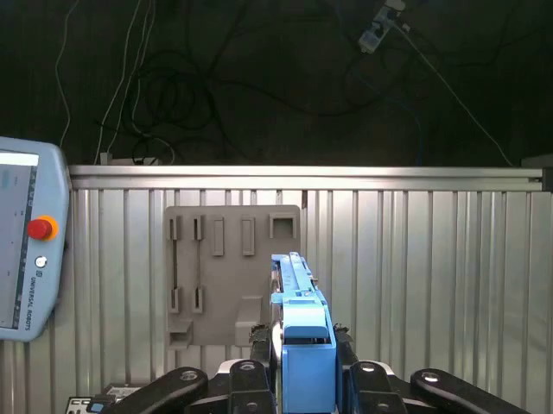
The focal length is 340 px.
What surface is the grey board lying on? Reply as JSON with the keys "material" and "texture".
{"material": "metal", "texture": "grooved"}
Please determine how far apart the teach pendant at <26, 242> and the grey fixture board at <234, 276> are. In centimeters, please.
Estimated: 30.7 centimeters.
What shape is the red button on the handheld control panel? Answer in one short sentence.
The red button is round.
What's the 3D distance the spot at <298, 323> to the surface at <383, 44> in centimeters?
About 145.2 centimeters, straight-line.
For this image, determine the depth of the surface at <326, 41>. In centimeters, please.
The surface at <326, 41> sits about 133.0 centimeters away.
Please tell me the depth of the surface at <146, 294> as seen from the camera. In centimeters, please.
About 53.3 centimeters from the camera.
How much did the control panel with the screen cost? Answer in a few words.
Can't tell from the photo.
